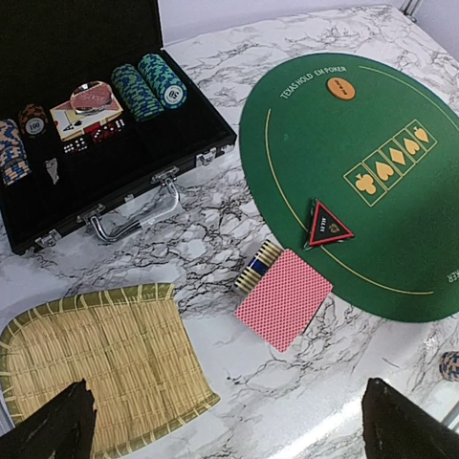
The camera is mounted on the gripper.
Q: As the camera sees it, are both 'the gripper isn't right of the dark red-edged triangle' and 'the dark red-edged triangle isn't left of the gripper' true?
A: yes
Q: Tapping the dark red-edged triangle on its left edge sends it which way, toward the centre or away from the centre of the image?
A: away from the centre
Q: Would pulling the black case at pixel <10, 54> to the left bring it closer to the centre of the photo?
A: no
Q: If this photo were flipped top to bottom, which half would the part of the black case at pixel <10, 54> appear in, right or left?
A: left
